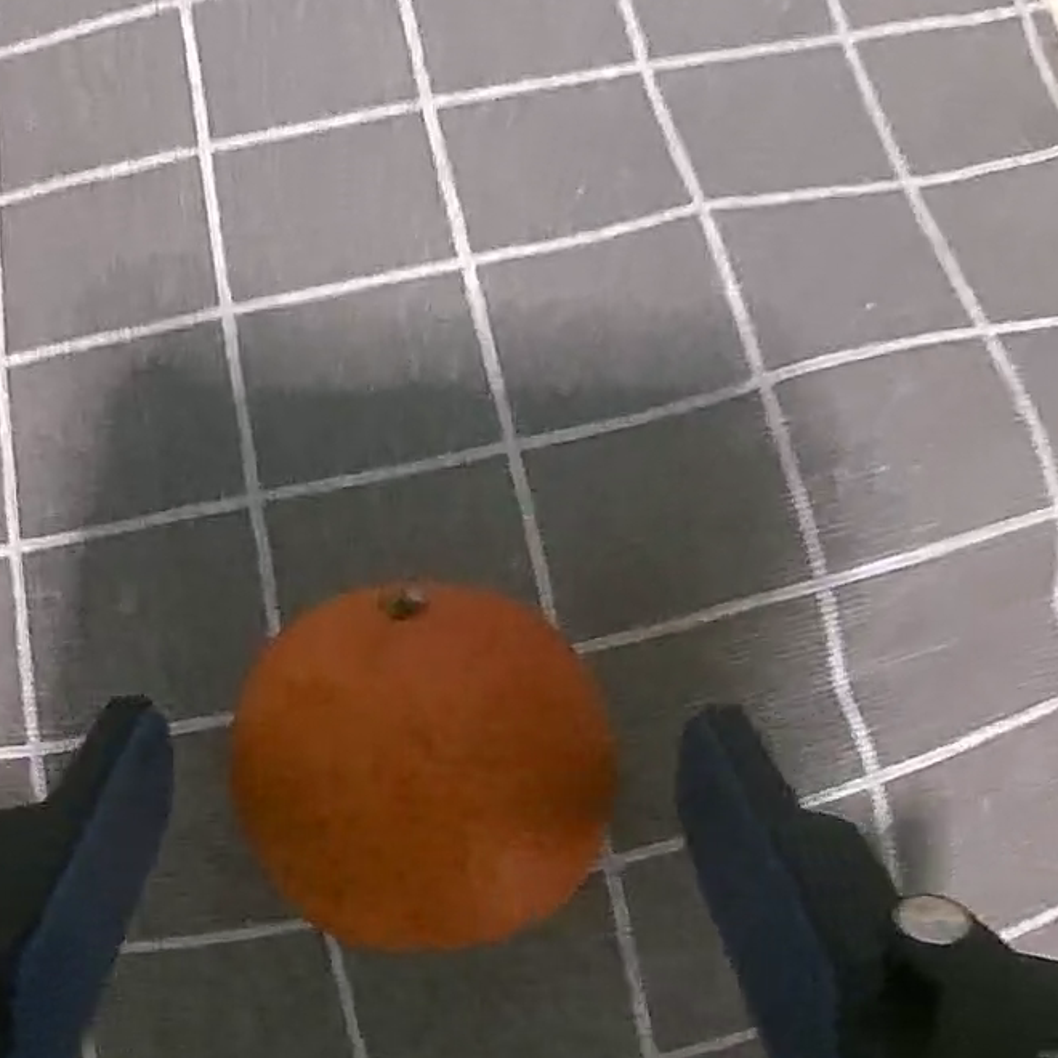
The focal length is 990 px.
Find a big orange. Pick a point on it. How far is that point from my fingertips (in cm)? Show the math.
Where the fingertips would meet: at (426, 748), depth: about 12.9 cm
Big orange: at (420, 751), depth: about 9.8 cm
Forward = object depth - fingertip depth = 9.8 - 12.9 = -3.1 cm
Right of the fingertips: about -0.1 cm
Down from the fingertips: about -0.9 cm
Total distance = sqrt(forward^2 + right^2 + down^2) = sqrt((-3.1)^2 + (-0.1)^2 + (-0.9)^2) = 3.2 cm
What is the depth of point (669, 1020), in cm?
12.3
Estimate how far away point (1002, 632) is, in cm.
13.0
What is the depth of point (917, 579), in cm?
13.3
